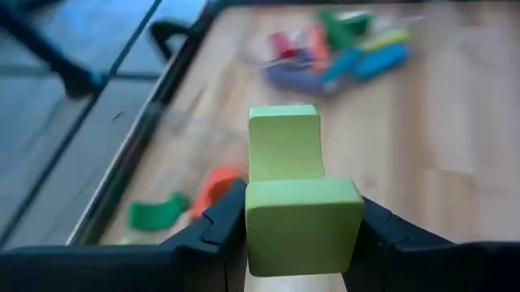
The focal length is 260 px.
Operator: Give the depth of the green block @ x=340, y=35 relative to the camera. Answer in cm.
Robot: 36.2 cm or so.
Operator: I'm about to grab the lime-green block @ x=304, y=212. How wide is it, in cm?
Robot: Approximately 3.1 cm.
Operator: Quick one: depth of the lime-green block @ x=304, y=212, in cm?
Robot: 7.1 cm from the camera.
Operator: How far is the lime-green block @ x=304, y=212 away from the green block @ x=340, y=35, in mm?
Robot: About 352 mm.
